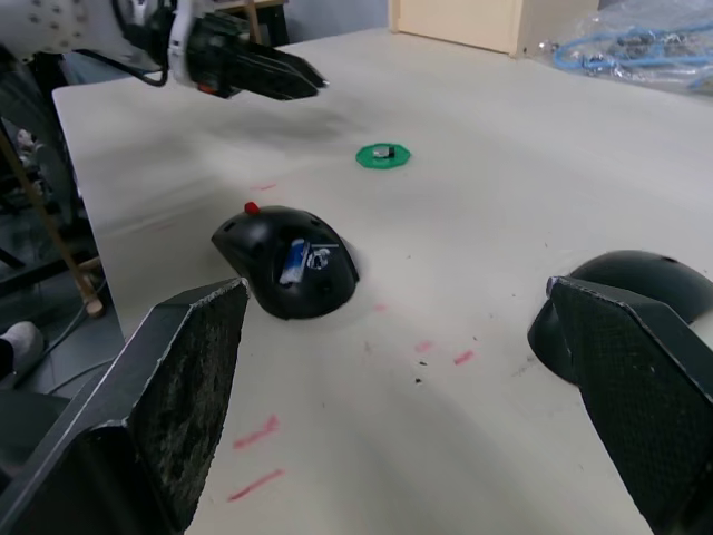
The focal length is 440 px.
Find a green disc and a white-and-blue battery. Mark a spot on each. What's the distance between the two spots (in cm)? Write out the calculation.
Green disc: pixel (368, 158), depth ≈ 37.0 cm
White-and-blue battery: pixel (293, 272), depth ≈ 23.5 cm
Gap in the image plane ≈ 10.3 cm
Depth gap = 37.0 - 23.5 = 13.5 cm
Total distance = sqrt(gap in the image plane^2 + depth gap^2) = sqrt(10.3^2 + 13.5^2) = 17.0 cm
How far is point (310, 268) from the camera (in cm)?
23.7
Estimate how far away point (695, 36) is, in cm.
50.5
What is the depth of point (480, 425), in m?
0.176
